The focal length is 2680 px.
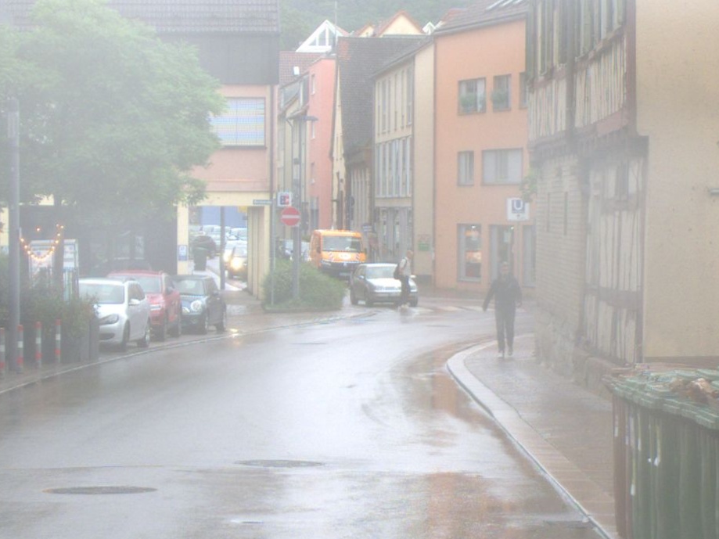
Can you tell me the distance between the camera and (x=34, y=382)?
41.5 meters

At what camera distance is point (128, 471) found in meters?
22.2

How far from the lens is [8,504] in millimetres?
19153

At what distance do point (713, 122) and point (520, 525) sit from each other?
15473 millimetres

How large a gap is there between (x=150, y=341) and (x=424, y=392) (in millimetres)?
39606

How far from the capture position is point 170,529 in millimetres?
17193

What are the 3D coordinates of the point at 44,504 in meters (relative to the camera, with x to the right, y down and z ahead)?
(-2.27, 1.67, 19.16)

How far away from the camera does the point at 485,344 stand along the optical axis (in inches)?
607

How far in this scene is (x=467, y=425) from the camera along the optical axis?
15.4 m

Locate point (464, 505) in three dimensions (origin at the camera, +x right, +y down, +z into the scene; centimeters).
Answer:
(60, 134, 1530)

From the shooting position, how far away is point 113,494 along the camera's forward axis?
1993cm

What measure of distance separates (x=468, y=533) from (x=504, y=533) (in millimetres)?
207

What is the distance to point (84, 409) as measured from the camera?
48.2m

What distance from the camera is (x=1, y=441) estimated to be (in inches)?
1551

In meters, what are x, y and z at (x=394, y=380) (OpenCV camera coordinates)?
(0.20, 0.63, 15.31)
